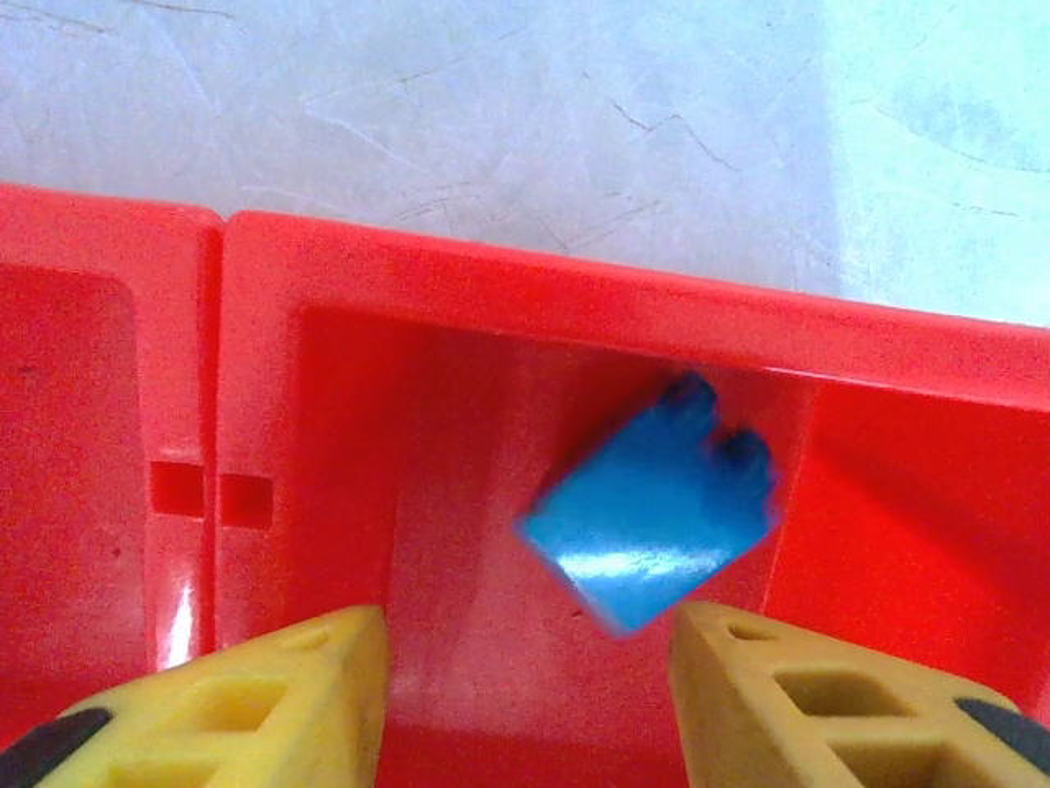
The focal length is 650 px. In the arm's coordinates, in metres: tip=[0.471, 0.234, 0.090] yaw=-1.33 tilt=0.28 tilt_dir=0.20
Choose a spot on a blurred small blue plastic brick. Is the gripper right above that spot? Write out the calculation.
Blurred small blue plastic brick: at (647, 503)
Going straight down, the gripper lands at: (522, 489)
Error right in the image: about 0.024 m
Error up in the image: about 0.009 m (as if seen from straight overhead; perspective puts the point's pixel below the landing spot)
Image right, in the arm's axes = (cos(yaw), sin(yaw)) = (cos(-1.33), sin(-1.33)) = (0.238, -0.971)
Image up, in the arm's axes = (-sin(yaw), cos(yaw)) = (0.971, 0.238)
Move = error right * image right + error up * image up = 0.024 * (0.238, -0.971) + 0.009 * (0.971, 0.238) = (0.014, -0.021) m
Goal = tip + move = (0.471, 0.234) + (0.014, -0.021) = (0.485, 0.213) m
Distance to move = sqrt(0.014^2 + (-0.021)^2) = 0.025 m
Lined up (within 0.02 m)? 0.025 >= 0.02, so no
